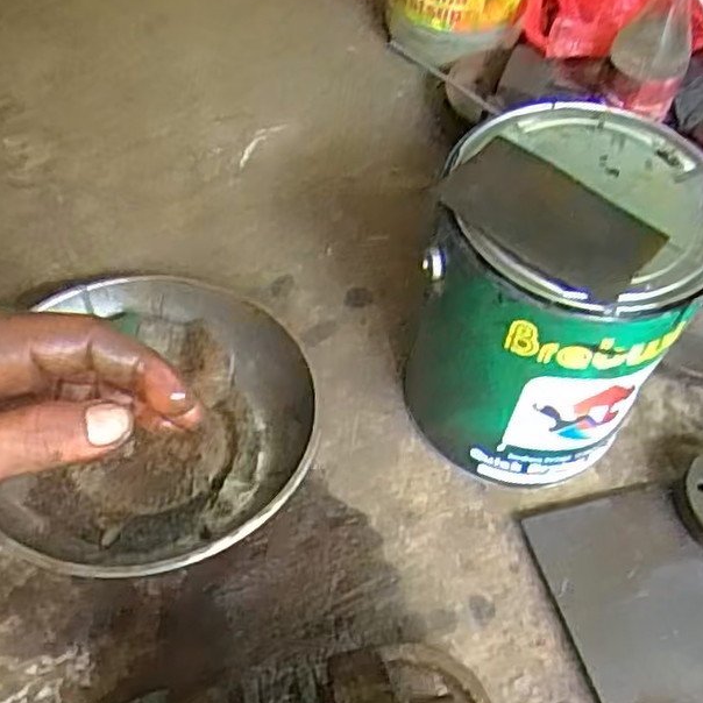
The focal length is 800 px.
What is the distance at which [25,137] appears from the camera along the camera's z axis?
79.2cm

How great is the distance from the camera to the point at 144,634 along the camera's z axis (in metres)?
0.514

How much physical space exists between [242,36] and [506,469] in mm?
597

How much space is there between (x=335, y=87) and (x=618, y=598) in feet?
1.897

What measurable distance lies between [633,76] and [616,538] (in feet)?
1.412

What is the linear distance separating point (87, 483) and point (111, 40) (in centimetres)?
56.1

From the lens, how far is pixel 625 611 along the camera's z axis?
0.524 metres

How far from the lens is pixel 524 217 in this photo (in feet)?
1.458

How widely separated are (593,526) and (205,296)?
1.109 feet

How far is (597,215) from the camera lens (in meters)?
0.457

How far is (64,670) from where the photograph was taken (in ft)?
1.622

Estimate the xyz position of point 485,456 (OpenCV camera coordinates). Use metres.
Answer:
(0.094, 0.074, 0.559)

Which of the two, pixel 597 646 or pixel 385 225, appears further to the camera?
pixel 385 225

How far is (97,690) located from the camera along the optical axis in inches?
19.29

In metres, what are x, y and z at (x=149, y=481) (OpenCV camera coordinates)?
(-0.147, 0.095, 0.572)

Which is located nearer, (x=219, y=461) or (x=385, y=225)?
(x=219, y=461)

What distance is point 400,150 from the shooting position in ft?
2.617

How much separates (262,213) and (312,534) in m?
0.327

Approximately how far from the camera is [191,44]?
90.4cm

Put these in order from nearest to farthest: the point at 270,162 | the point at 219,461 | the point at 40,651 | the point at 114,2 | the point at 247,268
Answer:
the point at 40,651 → the point at 219,461 → the point at 247,268 → the point at 270,162 → the point at 114,2

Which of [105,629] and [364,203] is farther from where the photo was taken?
[364,203]

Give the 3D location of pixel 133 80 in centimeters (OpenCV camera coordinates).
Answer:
(-23.4, -28.8, 86.4)

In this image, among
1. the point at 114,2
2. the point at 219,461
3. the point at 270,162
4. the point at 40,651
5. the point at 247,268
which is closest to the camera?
the point at 40,651
